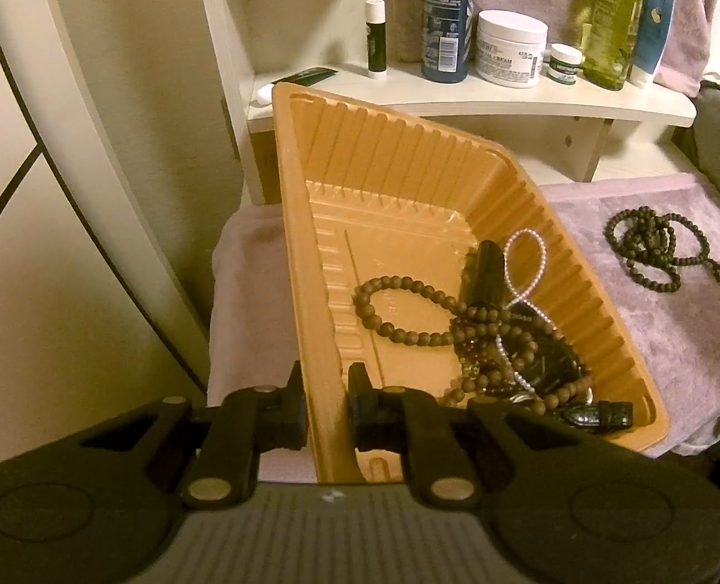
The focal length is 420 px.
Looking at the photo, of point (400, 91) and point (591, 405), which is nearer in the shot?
point (591, 405)

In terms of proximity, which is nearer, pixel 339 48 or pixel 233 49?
pixel 233 49

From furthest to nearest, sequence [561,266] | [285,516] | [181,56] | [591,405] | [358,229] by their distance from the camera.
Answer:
[181,56], [358,229], [561,266], [591,405], [285,516]

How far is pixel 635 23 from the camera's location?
0.275 meters

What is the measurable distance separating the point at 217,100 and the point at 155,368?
15.75 inches

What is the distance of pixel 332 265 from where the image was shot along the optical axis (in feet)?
0.843

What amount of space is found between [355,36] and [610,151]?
35.1 centimetres

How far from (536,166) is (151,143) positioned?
0.431m

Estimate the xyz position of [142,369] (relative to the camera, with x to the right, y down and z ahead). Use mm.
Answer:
(-306, 114, 523)

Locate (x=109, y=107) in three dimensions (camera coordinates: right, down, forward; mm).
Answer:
(-262, -193, 344)

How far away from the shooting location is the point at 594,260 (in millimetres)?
325

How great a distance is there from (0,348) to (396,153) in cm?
36.7

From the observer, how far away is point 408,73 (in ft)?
1.102

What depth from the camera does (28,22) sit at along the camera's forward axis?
20.8cm

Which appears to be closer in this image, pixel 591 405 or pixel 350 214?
pixel 591 405

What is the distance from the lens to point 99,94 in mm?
329

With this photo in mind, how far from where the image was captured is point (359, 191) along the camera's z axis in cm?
31.8

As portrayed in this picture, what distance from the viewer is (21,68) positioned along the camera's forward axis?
238 mm

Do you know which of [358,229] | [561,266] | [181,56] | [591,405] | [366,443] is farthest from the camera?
[181,56]

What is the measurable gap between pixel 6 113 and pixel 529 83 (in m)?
0.476

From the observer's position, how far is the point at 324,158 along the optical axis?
0.292 meters

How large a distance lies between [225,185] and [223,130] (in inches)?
3.09

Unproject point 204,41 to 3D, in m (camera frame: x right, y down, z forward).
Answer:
(-0.146, -0.238, 0.322)
